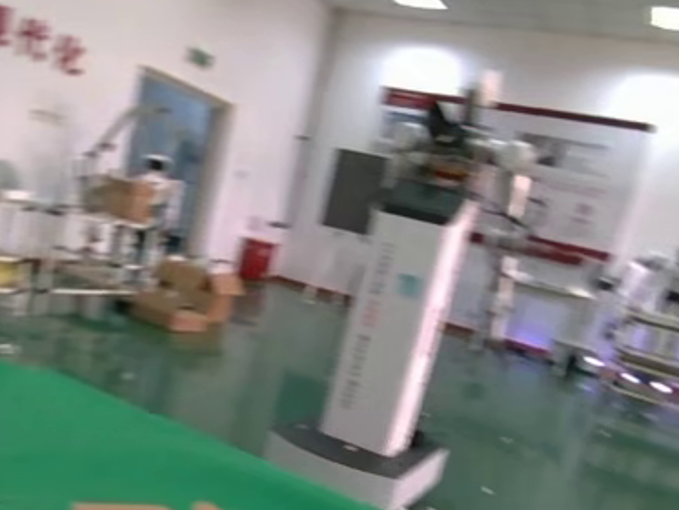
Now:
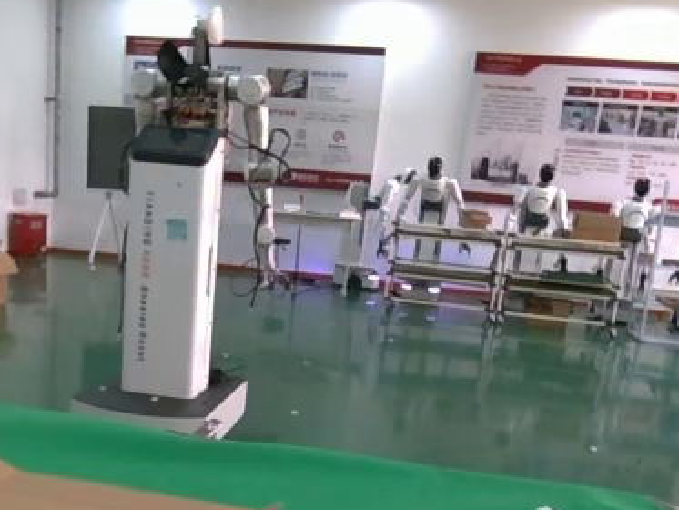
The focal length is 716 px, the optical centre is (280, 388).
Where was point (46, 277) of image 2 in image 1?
[263, 303]
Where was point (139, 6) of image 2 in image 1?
[403, 60]
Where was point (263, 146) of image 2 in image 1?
[511, 214]
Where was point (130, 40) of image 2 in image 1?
[388, 91]
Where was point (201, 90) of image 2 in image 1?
[458, 150]
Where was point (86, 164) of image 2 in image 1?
[324, 203]
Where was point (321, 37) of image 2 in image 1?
[586, 107]
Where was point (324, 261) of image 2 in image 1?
[543, 335]
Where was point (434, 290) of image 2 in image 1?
[662, 388]
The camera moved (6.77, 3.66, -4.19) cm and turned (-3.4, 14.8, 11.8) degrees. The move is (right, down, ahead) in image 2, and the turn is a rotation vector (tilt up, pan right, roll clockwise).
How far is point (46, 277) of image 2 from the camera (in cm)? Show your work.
Same point in image 1: (263, 303)
Lens distortion: small
Corrected for the turn = (263, 303) rotated by (3.4, -14.8, -11.8) degrees = (50, 280)
Shift in x = 50 − 46 = 4 px, too small to triangulate
Estimated depth ≈ 623.6 cm
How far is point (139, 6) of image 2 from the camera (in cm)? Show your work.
Same point in image 1: (403, 60)
Lens distortion: small
Corrected for the turn = (403, 60) rotated by (3.4, -14.8, -11.8) degrees = (142, 7)
Shift in x = 142 − 139 = 3 px, too small to triangulate
Estimated depth ≈ 651.4 cm
